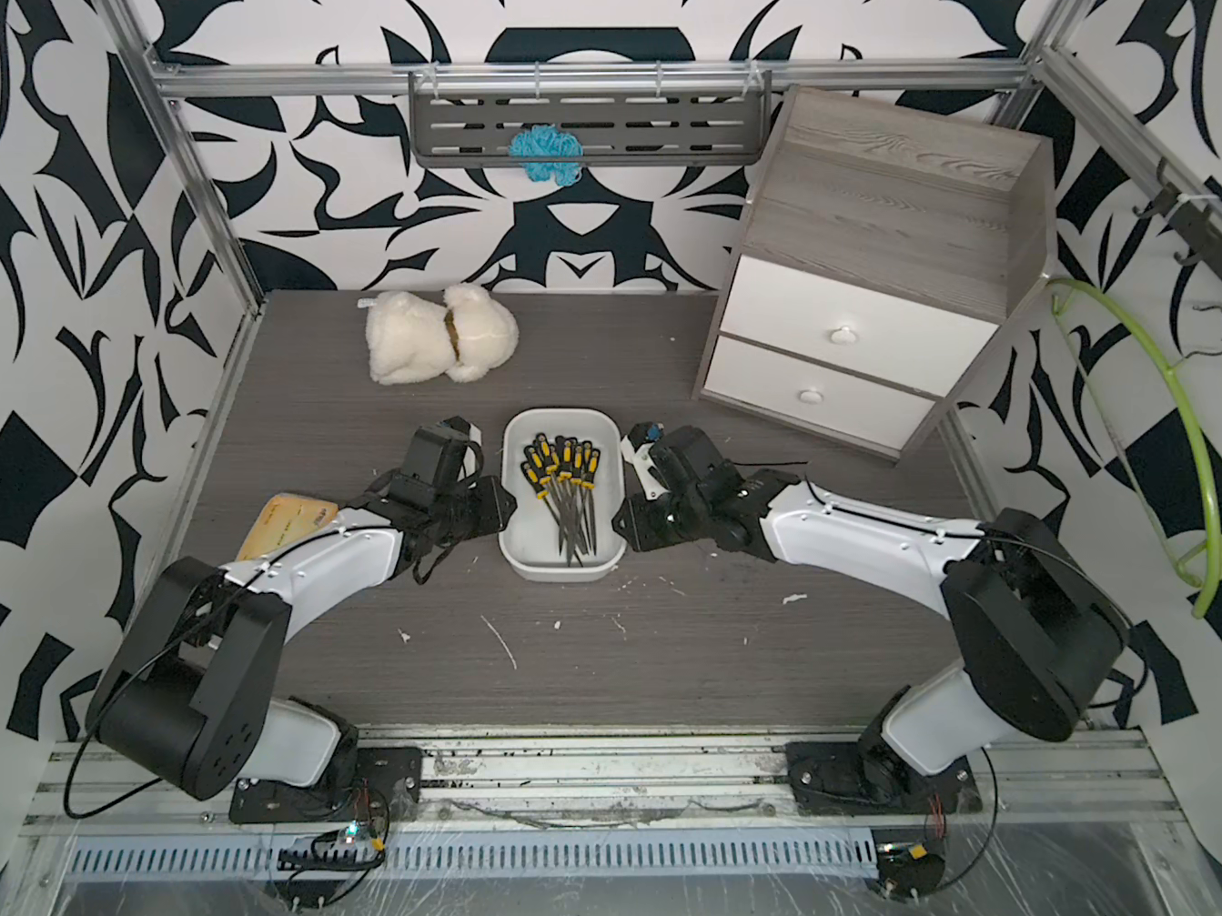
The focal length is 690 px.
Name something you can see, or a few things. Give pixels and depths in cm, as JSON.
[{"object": "aluminium cage frame", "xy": [390, 806], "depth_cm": 73.0}, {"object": "green hoop tube", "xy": [1064, 283], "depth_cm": 87.3}, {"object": "grey white drawer cabinet", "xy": [880, 248], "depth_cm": 84.4}, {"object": "white plush toy animal", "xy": [410, 338], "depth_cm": 101.0}, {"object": "teal crumpled cloth", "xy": [538, 140], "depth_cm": 92.3}]
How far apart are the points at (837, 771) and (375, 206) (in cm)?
100.2
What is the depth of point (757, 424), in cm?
104.9
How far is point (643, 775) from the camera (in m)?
0.766
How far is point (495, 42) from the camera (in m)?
0.925
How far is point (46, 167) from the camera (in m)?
0.767
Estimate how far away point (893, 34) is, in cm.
93.1
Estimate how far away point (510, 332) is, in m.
1.070
